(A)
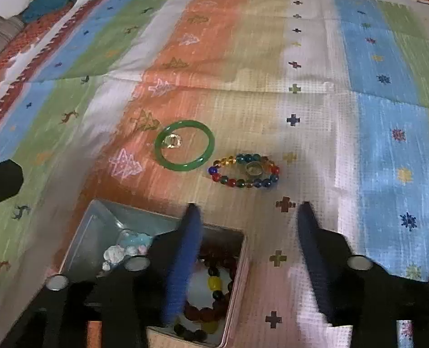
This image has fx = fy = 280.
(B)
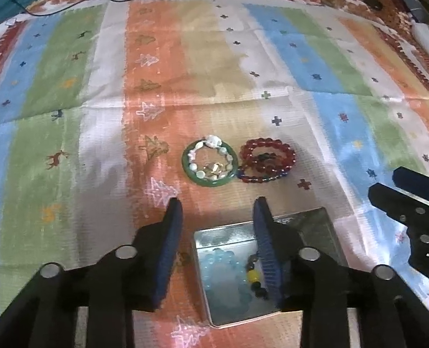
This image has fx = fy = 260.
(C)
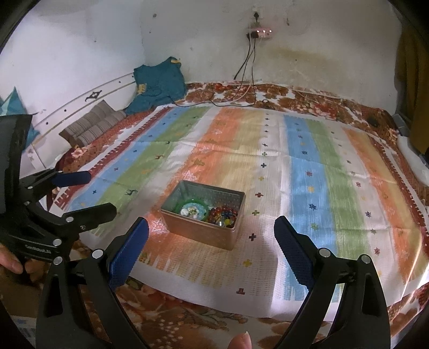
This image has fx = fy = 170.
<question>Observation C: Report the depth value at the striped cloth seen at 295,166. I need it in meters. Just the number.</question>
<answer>0.441</answer>
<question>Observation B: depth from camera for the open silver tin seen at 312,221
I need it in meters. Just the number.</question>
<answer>0.265</answer>
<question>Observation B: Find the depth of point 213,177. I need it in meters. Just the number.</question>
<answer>0.326</answer>
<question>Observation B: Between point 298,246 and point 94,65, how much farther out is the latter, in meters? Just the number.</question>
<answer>0.313</answer>
